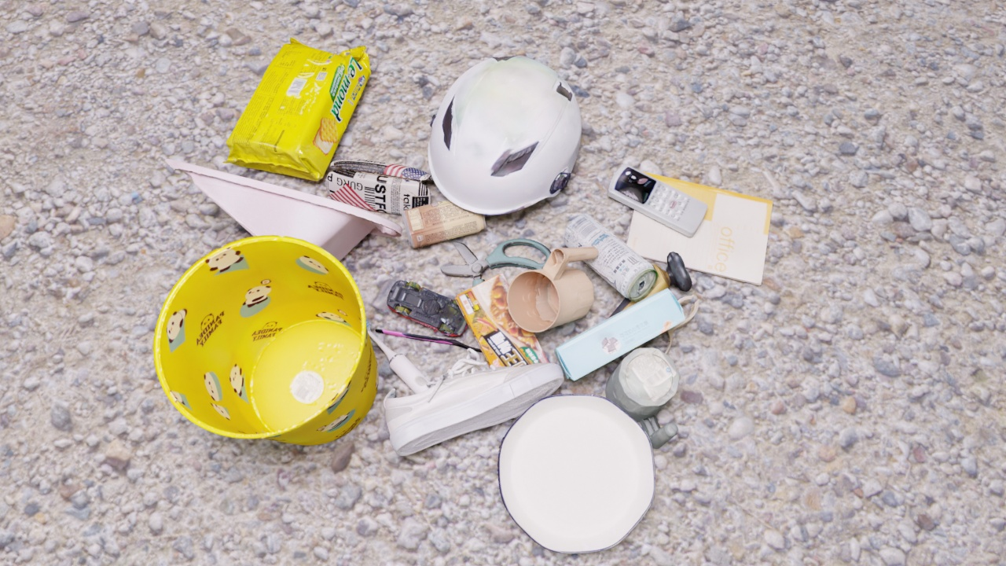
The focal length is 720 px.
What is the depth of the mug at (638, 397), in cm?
96.4
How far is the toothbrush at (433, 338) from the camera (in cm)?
103.5
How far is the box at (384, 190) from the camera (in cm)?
110.0
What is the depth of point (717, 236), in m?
1.094
